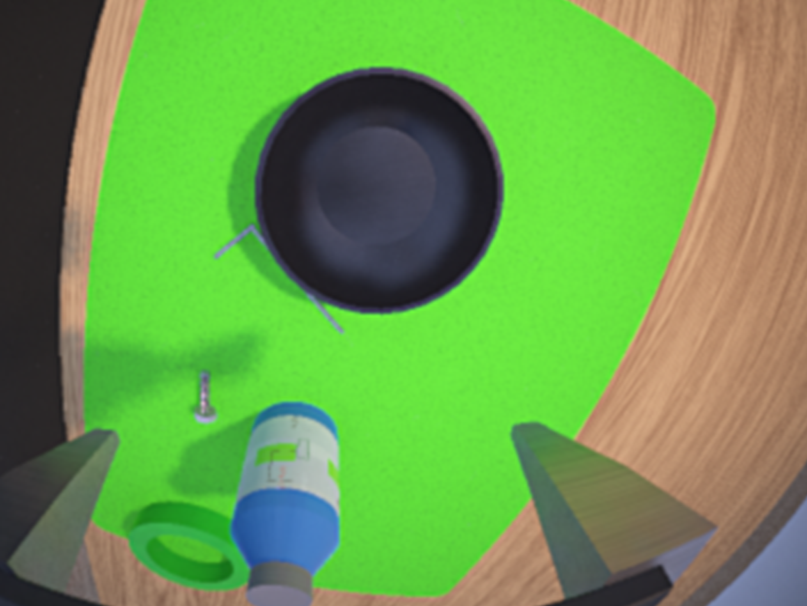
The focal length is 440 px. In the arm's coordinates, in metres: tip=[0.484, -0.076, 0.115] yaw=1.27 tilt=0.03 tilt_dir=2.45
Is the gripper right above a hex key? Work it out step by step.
Hex key: pixel (253, 228)
Spot straight below the gripper: (320, 271)
Offset right in the image: about -0.035 m
Offset up in the image: about 0.018 m
Image right, in the arm's axes = (cos(yaw), sin(yaw)) = (cos(1.27), sin(1.27)) = (0.296, 0.955)
Image up, in the arm's axes = (-sin(yaw), cos(yaw)) = (-0.955, 0.296)
Move = offset right * image right + offset up * image up = -0.035 * (0.296, 0.955) + 0.018 * (-0.955, 0.296) = (-0.028, -0.028) m
Goal = tip + move = (0.484, -0.076) + (-0.028, -0.028) = (0.456, -0.104) m
Distance to move = sqrt((-0.028)^2 + (-0.028)^2) = 0.040 m
Lined up (within 0.02 m)? 0.040 >= 0.02, so no
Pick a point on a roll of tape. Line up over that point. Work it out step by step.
Roll of tape: pixel (196, 526)
Spot straight below the gripper: (320, 271)
Offset right in the image: about -0.106 m
Offset up in the image: about -0.201 m
Image right, in the arm's axes = (cos(yaw), sin(yaw)) = (cos(1.27), sin(1.27)) = (0.296, 0.955)
Image up, in the arm's axes = (-sin(yaw), cos(yaw)) = (-0.955, 0.296)
Move = offset right * image right + offset up * image up = -0.106 * (0.296, 0.955) + (-0.201) * (-0.955, 0.296) = (0.161, -0.161) m
Goal = tip + move = (0.484, -0.076) + (0.161, -0.161) = (0.645, -0.237) m
Distance to move = sqrt(0.161^2 + (-0.161)^2) = 0.228 m
Lined up before the move (within 0.02 m)? 0.228 >= 0.02, so no
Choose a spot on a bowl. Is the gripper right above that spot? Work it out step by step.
Bowl: pixel (379, 191)
Spot straight below the gripper: (320, 271)
Offset right in the image: about 0.031 m
Offset up in the image: about 0.035 m
Image right, in the arm's axes = (cos(yaw), sin(yaw)) = (cos(1.27), sin(1.27)) = (0.296, 0.955)
Image up, in the arm's axes = (-sin(yaw), cos(yaw)) = (-0.955, 0.296)
Move = offset right * image right + offset up * image up = 0.031 * (0.296, 0.955) + 0.035 * (-0.955, 0.296) = (-0.024, 0.040) m
Goal = tip + move = (0.484, -0.076) + (-0.024, 0.040) = (0.460, -0.036) m
Distance to move = sqrt((-0.024)^2 + 0.040^2) = 0.047 m
Lined up (within 0.02 m)? 0.047 >= 0.02, so no
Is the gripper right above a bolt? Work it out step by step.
Bolt: pixel (205, 407)
Spot straight below the gripper: (320, 271)
Offset right in the image: about -0.077 m
Offset up in the image: about -0.091 m
Image right, in the arm's axes = (cos(yaw), sin(yaw)) = (cos(1.27), sin(1.27)) = (0.296, 0.955)
Image up, in the arm's axes = (-sin(yaw), cos(yaw)) = (-0.955, 0.296)
Move = offset right * image right + offset up * image up = -0.077 * (0.296, 0.955) + (-0.091) * (-0.955, 0.296) = (0.064, -0.100) m
Goal = tip + move = (0.484, -0.076) + (0.064, -0.100) = (0.548, -0.176) m
Distance to move = sqrt(0.064^2 + (-0.100)^2) = 0.119 m
Lined up (within 0.02 m)? 0.119 >= 0.02, so no
